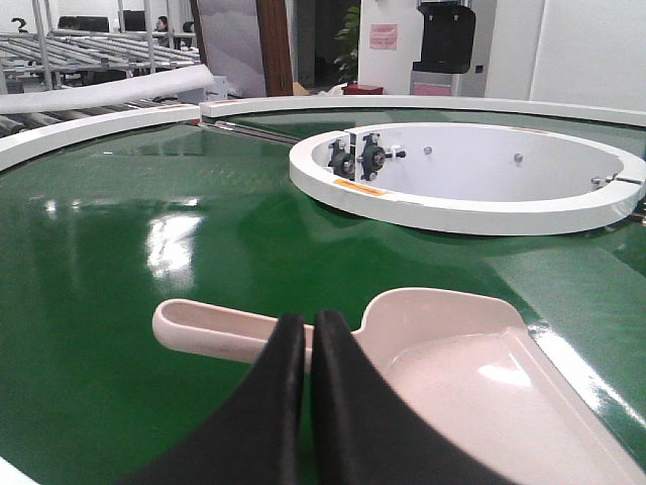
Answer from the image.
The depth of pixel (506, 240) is 61.2 cm.
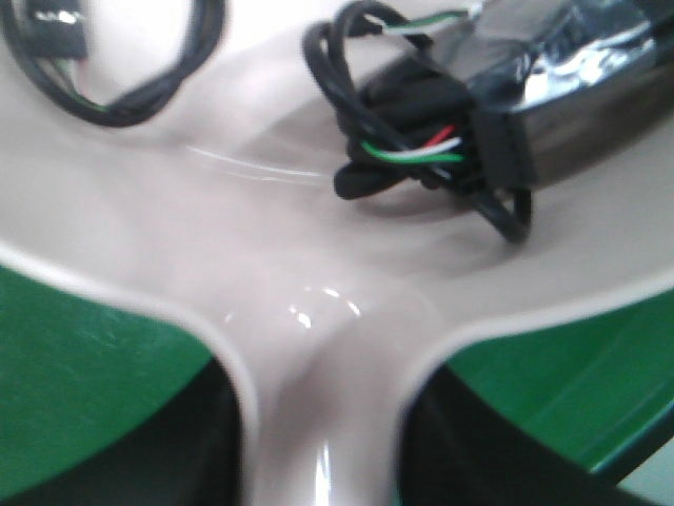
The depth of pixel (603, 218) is 12.1 cm.
